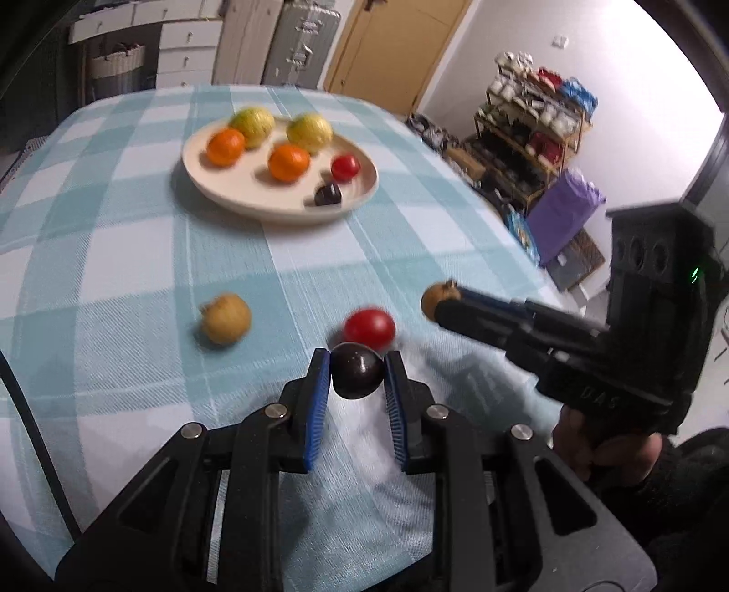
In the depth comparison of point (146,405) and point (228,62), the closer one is point (146,405).
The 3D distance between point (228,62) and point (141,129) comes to 1.59m.
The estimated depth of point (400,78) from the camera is 2.23m.
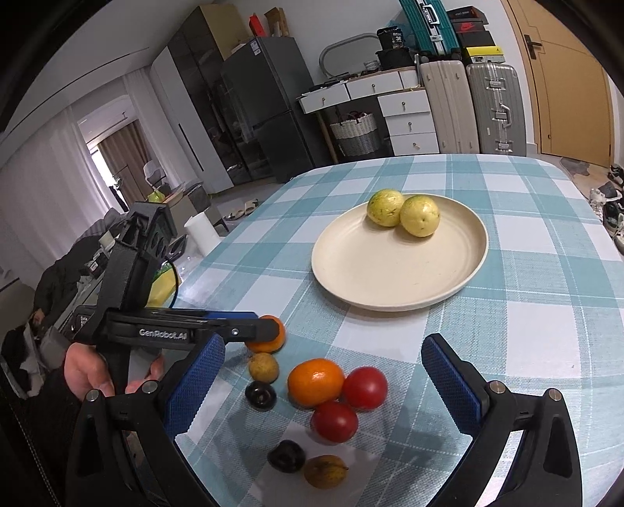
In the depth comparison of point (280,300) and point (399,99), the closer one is point (280,300).
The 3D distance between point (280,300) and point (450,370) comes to 0.25m.
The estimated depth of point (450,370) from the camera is 0.08m.
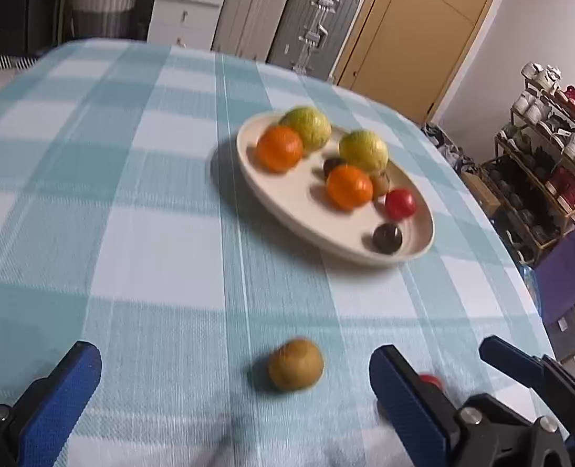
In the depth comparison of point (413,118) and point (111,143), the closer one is point (111,143).
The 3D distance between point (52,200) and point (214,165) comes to 0.16m.
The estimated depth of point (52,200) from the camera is 0.21m.
